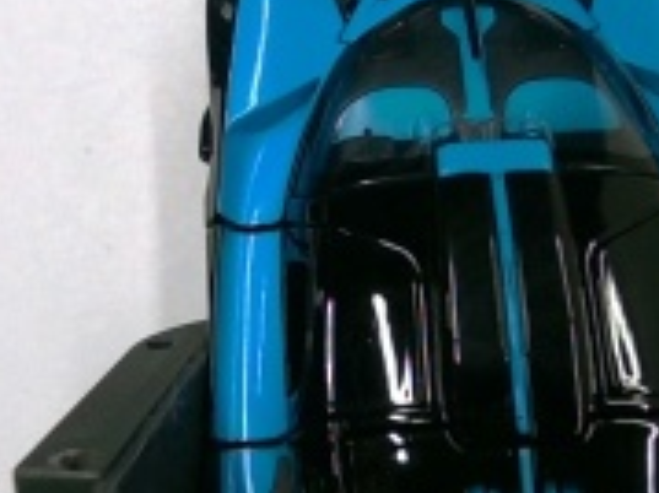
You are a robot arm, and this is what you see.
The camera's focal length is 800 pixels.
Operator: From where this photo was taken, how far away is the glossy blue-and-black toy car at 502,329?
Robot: approximately 7.0 cm
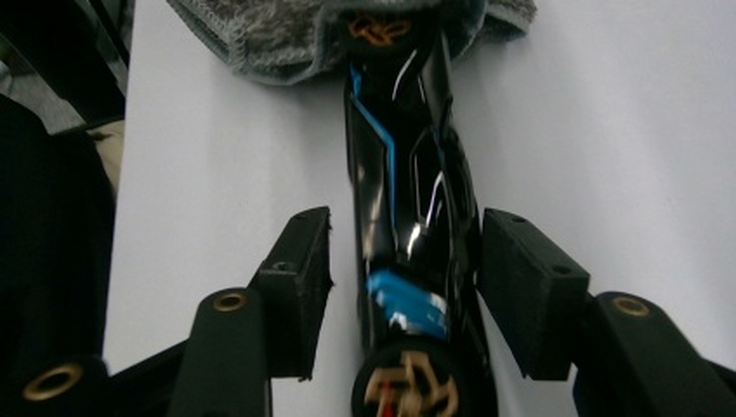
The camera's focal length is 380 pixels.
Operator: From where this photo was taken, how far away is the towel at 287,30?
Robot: approximately 12.1 cm
